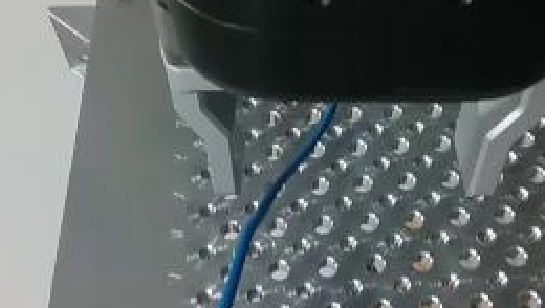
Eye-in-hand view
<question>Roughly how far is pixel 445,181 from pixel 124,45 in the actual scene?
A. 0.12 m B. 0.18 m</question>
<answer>B. 0.18 m</answer>
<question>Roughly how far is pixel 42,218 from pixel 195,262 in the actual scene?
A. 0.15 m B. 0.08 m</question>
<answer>B. 0.08 m</answer>
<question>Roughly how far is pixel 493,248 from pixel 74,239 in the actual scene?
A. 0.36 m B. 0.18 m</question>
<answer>B. 0.18 m</answer>
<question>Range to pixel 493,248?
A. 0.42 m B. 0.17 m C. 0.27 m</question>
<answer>C. 0.27 m</answer>
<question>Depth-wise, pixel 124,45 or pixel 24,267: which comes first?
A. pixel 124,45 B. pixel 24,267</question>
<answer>B. pixel 24,267</answer>
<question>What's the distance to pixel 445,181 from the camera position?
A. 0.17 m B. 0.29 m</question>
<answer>B. 0.29 m</answer>
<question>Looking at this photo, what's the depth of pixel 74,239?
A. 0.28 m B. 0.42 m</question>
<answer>A. 0.28 m</answer>
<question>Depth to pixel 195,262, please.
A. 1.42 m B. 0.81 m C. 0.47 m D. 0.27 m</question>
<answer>D. 0.27 m</answer>
